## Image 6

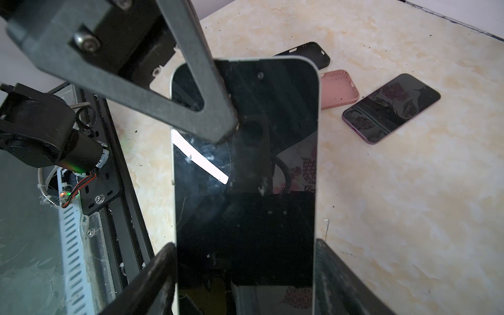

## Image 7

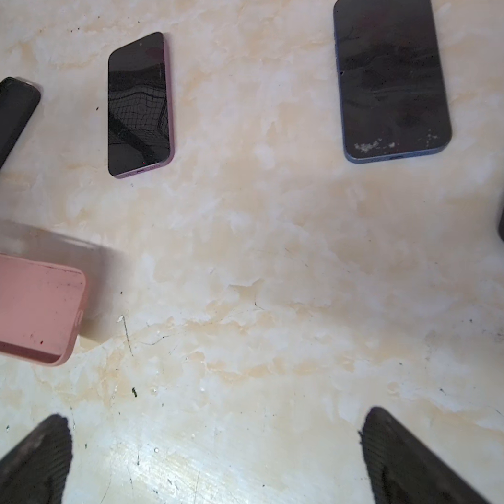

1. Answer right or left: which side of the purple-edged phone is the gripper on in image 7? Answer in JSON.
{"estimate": "right"}
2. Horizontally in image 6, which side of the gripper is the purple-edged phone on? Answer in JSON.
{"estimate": "right"}
